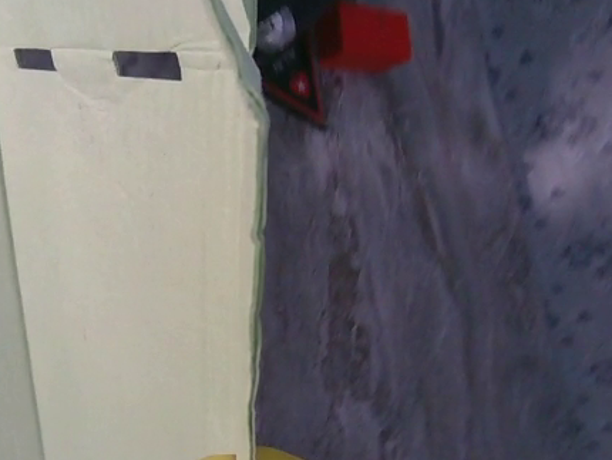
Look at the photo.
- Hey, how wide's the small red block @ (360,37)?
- That'd be about 4.0cm.
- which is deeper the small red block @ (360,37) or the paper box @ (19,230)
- The small red block, by depth.
